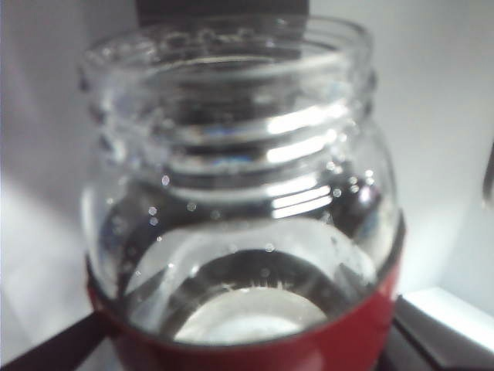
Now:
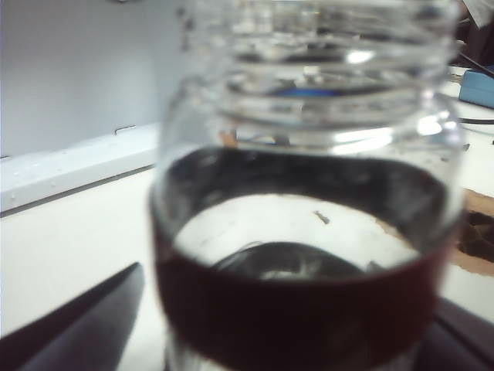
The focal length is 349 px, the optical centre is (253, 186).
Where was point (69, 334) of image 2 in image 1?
on the gripper
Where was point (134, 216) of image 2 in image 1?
out of view
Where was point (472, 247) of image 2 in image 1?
out of view
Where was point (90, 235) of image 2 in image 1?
out of view
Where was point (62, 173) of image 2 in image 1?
out of view
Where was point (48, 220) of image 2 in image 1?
out of view
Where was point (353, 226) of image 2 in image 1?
out of view
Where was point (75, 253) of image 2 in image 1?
out of view
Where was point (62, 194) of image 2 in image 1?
out of view
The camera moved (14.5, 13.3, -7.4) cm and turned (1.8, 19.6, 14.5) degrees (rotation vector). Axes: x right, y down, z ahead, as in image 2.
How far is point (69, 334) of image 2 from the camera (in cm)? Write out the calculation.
Match in image 1: it moves with the camera, so can't triangulate
Estimated depth ≈ 7.2 cm
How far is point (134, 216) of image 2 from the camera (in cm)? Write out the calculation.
Match in image 1: out of view, so can't triangulate
Estimated depth ≈ 25.4 cm
